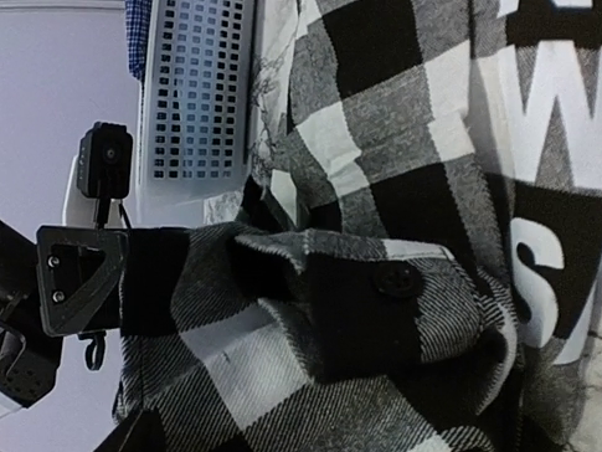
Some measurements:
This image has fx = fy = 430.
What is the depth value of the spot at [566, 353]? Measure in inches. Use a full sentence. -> The depth of the spot at [566, 353] is 4.2in.
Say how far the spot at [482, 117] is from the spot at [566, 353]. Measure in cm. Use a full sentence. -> In the real scene, the spot at [482, 117] and the spot at [566, 353] are separated by 8.0cm, point to point.
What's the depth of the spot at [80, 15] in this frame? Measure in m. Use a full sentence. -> From where the picture was taken, the spot at [80, 15] is about 0.618m away.
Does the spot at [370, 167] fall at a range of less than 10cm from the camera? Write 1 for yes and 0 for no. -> 0
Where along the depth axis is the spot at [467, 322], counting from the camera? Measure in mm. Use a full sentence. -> The estimated depth of the spot at [467, 322] from the camera is 101mm.
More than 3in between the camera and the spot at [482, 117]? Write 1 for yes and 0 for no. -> 1
